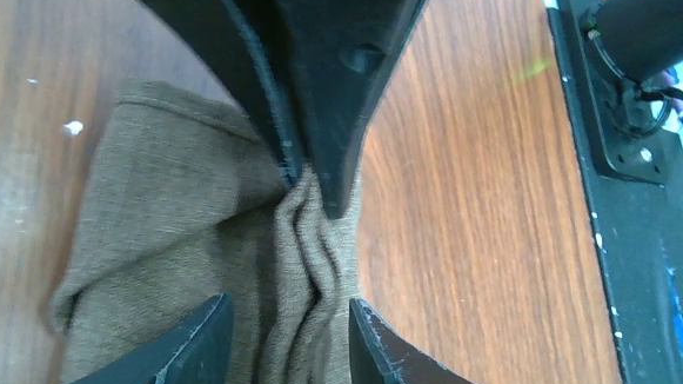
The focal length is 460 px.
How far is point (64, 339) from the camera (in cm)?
14.1
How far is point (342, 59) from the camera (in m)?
0.09
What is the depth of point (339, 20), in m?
0.07
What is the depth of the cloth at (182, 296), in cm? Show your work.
Real size ≈ 9.8 cm
Opposite edges: (54, 299), (357, 293)
Size in the image = √((357 - 54)² + (299 - 293)²) = 303 px
Depth = focal length × real size / size in the image = 460 × 9.8 / 303 = 14.9 cm
